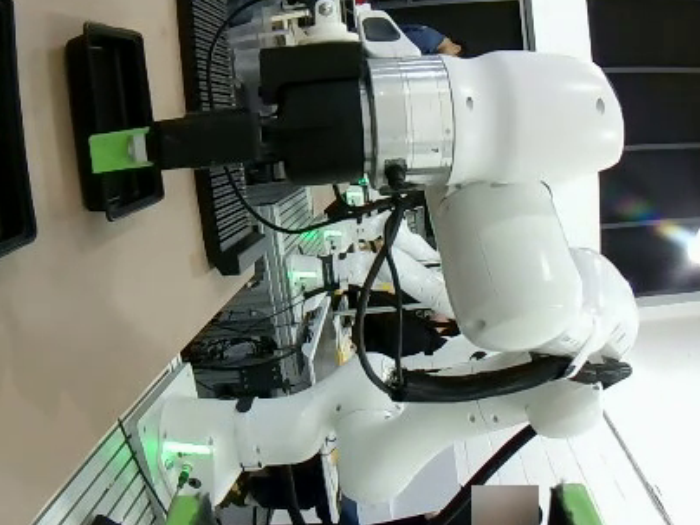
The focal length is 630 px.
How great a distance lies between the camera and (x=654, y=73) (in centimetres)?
521.0

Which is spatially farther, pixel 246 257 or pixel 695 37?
pixel 695 37

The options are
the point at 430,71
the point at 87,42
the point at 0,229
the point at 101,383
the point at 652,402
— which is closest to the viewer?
the point at 430,71

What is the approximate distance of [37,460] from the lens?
0.437m

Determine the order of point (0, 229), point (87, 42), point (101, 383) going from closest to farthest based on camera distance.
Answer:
point (0, 229) → point (87, 42) → point (101, 383)

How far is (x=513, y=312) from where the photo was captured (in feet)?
1.280

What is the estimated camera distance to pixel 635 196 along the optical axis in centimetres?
551.4

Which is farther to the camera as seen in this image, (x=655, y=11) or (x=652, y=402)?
(x=655, y=11)

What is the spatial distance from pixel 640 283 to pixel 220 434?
5.655 meters

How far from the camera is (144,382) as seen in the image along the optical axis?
0.658 meters

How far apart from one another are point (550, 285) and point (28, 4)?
1.562 feet

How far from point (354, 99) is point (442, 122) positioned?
5.5cm

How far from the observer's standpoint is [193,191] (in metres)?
0.870

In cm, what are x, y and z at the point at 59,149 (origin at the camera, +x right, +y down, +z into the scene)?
(-26.3, -10.5, 52.1)

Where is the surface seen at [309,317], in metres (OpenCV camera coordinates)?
(-0.138, 0.185, 2.093)

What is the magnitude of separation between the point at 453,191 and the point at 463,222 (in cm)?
2.2

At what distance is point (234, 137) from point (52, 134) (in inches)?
9.70

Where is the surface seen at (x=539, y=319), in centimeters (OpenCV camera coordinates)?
(12.3, 3.6, 39.1)

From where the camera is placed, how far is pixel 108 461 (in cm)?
79.1

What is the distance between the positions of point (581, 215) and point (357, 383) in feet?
16.736

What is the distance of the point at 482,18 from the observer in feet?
17.665

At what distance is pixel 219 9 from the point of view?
0.938 m

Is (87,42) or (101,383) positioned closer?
(87,42)
